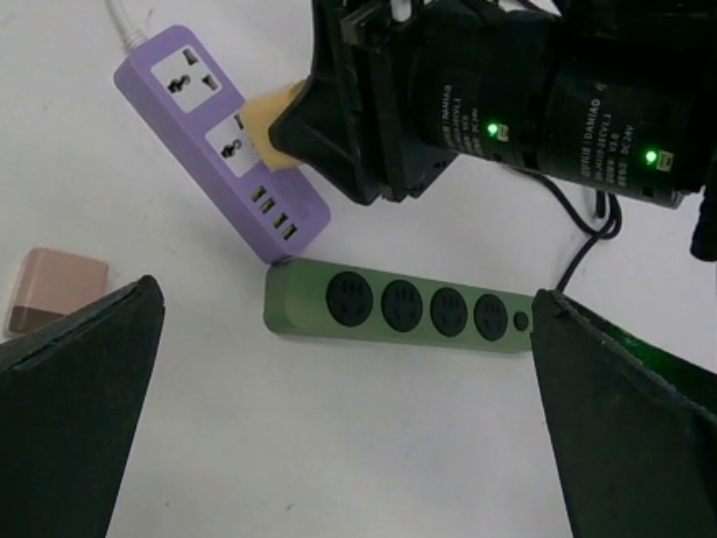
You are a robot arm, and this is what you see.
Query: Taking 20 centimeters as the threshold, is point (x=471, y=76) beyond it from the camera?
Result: Yes
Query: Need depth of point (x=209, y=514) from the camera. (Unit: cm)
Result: 38.6 centimeters
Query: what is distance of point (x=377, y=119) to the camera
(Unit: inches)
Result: 10.4 inches
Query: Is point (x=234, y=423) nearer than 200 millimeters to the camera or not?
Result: No
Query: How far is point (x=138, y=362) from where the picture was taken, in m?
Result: 0.139 meters
